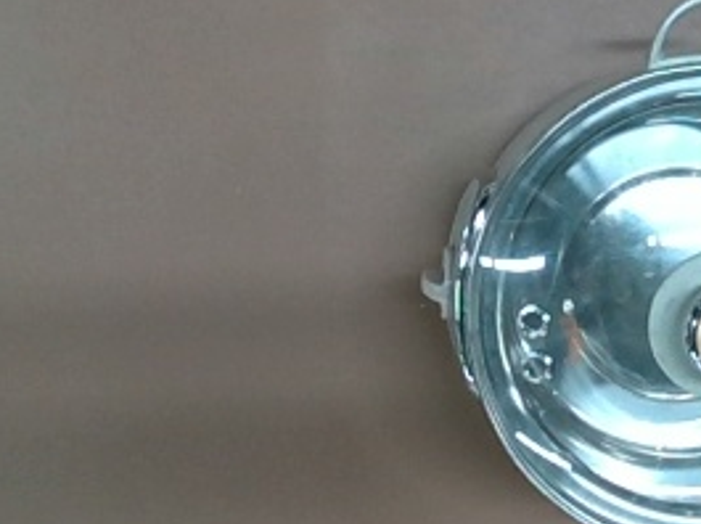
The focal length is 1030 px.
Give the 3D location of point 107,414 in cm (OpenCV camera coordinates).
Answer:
(-14.8, 9.3, 66.5)

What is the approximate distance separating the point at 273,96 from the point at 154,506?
10.46 inches

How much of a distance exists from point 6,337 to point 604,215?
37.5cm

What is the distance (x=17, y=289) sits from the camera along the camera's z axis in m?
0.663

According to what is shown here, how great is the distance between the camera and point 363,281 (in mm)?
632

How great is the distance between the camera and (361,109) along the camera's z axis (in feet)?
2.031

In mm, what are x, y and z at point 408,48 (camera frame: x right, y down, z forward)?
(36, -128, 611)

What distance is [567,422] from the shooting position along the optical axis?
0.518 m

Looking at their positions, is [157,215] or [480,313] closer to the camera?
[480,313]

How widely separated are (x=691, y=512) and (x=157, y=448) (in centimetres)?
32.9

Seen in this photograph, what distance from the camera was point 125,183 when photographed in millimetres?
645

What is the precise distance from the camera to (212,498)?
662mm

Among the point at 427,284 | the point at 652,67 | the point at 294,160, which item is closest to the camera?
the point at 652,67

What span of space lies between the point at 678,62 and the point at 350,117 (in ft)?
0.703

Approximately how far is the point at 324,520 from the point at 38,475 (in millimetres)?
180

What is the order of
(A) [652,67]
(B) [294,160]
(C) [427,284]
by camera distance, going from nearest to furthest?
1. (A) [652,67]
2. (C) [427,284]
3. (B) [294,160]

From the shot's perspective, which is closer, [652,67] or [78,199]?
[652,67]

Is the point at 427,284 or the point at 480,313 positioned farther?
the point at 427,284

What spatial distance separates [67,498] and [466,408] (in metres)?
0.256

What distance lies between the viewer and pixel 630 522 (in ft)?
1.628

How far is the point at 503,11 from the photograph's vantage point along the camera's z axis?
1.968ft

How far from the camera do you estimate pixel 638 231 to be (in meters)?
0.553

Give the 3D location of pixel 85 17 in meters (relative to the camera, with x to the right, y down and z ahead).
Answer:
(-0.158, -0.149, 0.636)
